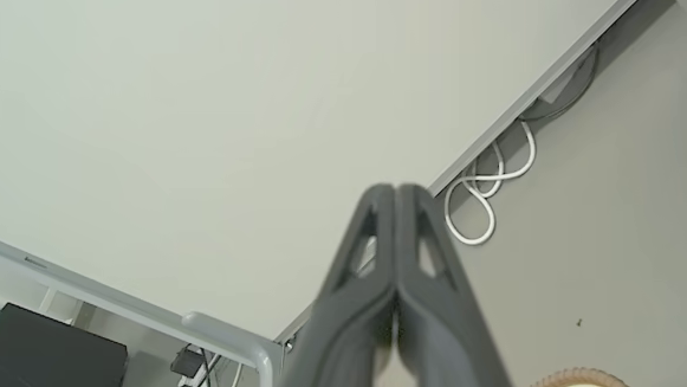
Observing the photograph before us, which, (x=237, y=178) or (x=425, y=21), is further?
(x=237, y=178)

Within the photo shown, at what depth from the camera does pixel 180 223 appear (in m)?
0.903

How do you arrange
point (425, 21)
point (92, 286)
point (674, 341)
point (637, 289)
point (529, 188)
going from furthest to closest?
point (92, 286) → point (529, 188) → point (425, 21) → point (637, 289) → point (674, 341)

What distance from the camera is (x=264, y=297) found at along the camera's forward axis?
1011 mm

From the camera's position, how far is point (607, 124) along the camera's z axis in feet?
2.388

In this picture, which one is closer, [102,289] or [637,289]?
[637,289]

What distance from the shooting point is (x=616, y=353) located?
572 millimetres

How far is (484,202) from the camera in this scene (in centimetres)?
86.6

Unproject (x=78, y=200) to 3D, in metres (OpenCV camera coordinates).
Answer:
(-0.380, 0.009, 0.870)

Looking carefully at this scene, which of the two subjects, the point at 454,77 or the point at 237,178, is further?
the point at 237,178

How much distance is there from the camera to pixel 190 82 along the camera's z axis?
76.0cm

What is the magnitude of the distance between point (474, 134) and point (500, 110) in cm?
5.1

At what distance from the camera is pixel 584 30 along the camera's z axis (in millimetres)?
726

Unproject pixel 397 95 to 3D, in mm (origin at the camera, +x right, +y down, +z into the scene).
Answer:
(73, -134, 778)

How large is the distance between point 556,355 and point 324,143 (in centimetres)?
41.2

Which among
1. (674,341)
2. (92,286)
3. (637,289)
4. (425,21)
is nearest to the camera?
(674,341)

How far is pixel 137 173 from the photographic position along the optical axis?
84.4cm

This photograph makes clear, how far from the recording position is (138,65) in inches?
29.26

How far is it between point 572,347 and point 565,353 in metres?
0.011

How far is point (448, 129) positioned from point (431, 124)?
0.028 metres

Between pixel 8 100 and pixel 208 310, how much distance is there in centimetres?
45.5

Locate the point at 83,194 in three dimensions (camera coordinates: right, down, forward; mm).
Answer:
(-371, 1, 864)

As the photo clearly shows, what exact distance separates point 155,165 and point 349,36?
1.089ft
